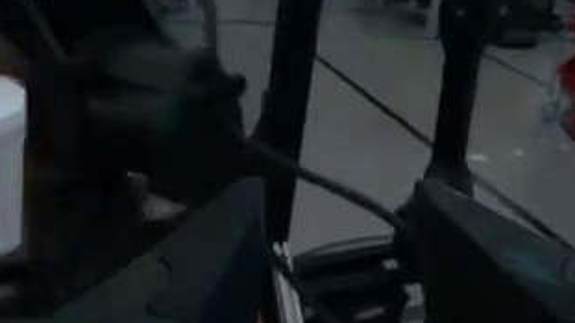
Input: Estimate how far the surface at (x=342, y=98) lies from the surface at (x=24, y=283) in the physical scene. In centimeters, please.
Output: About 396.6cm.
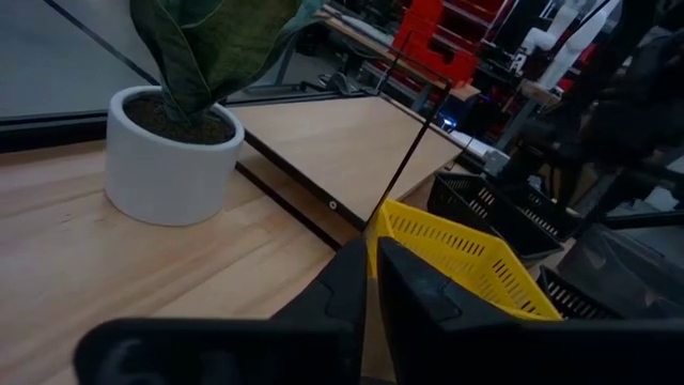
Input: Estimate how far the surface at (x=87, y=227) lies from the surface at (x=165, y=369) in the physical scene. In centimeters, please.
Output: About 25.1cm.
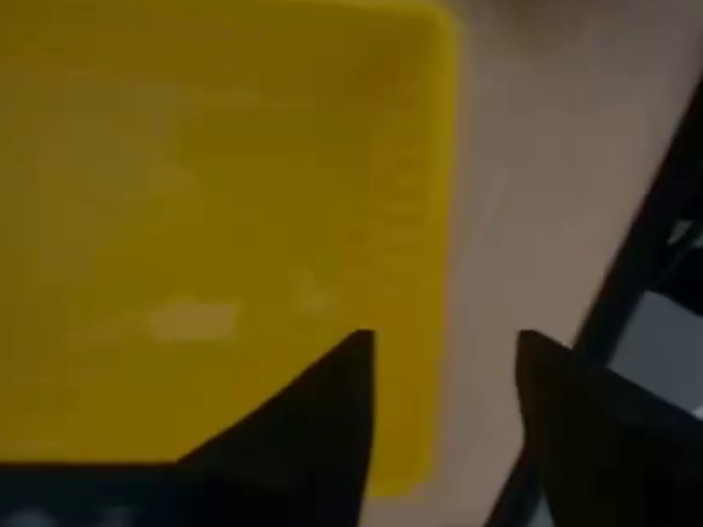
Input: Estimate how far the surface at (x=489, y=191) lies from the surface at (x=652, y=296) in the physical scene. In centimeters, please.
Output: About 9.1cm.
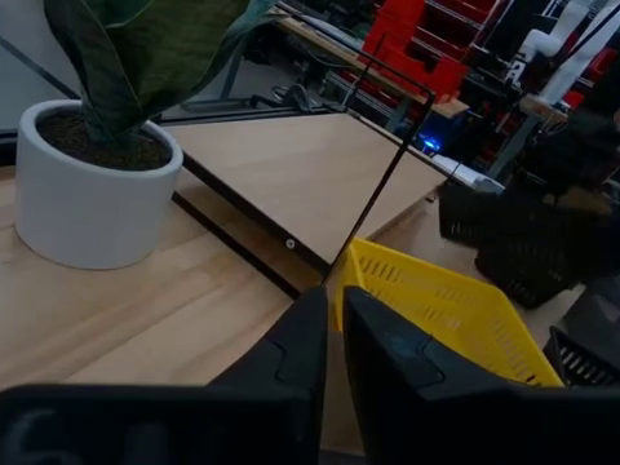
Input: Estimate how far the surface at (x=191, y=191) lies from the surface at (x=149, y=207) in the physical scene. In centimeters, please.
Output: About 12.1cm.
